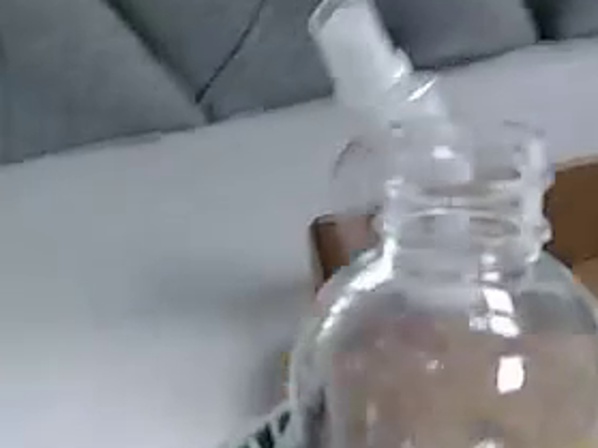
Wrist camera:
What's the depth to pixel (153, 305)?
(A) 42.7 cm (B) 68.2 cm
A
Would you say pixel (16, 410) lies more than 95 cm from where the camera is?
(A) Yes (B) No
B
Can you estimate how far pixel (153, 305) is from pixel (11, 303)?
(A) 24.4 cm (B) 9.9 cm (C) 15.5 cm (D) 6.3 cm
D
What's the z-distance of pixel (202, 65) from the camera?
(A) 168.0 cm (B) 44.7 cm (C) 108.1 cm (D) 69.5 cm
B
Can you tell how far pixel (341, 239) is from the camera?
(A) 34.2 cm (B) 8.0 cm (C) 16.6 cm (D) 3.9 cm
A
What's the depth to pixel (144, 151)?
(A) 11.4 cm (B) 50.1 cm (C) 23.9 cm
B
